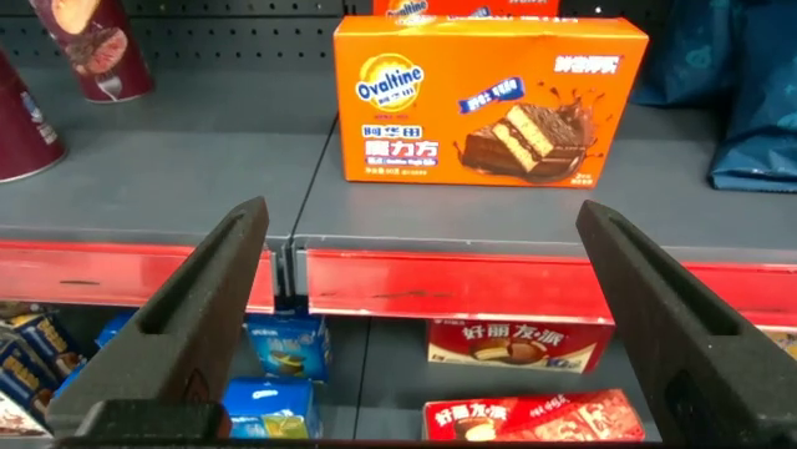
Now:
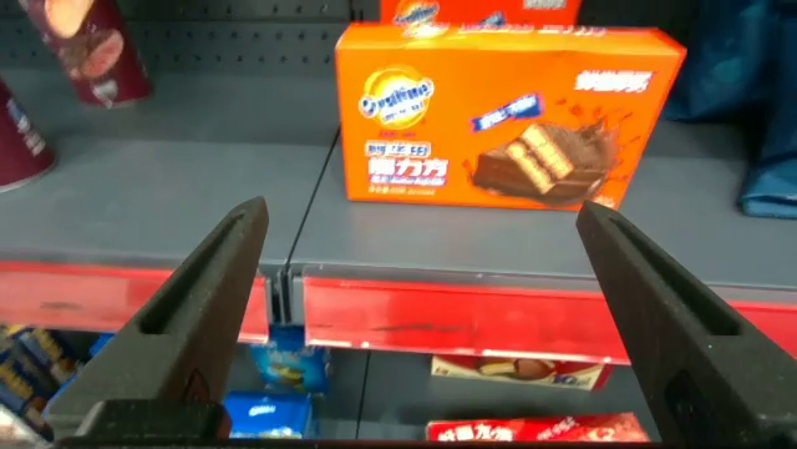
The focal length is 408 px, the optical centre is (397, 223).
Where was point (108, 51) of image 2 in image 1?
[113, 48]
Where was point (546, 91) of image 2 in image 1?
[526, 74]
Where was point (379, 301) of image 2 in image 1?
[377, 269]
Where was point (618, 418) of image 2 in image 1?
[606, 394]
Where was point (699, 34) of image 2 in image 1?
[672, 23]
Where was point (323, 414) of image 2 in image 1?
[323, 401]
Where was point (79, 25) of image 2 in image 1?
[85, 23]
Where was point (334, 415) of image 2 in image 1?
[334, 402]
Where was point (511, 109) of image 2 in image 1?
[495, 91]
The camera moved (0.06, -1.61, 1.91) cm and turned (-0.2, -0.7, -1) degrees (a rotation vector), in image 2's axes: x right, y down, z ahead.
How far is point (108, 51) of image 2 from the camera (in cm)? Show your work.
Match in image 1: (113, 48)
Lens distortion: small
Corrected for the turn = (113, 48) rotated by (0.2, 0.7, 1) degrees = (123, 43)
Parallax in x = 123 - 108 = 15 px
Pixels from centre = 123 - 397 = -274 px
Depth = (focal length * move right - pixels from centre * move ahead) / parallax = (408 * 0.06 - (-274) * 1.91) / 15 = (24.48 - (-523.34)) / 15 = 547.82 / 15 = 36.5 cm
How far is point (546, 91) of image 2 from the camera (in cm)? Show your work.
Match in image 1: (526, 74)
Lens distortion: small
Corrected for the turn = (526, 74) rotated by (0.2, 0.7, 1) degrees = (534, 74)
Parallax in y = 74 - 91 = -17 px
Pixels from centre = 74 - 223 = -149 px
Depth = (focal length * move down - pixels from centre * move ahead) / parallax = (408 * (-1.61) - (-149) * 1.91) / (-17) = (-656.88 - (-284.59)) / (-17) = -372.29 / (-17) = 21.9 cm
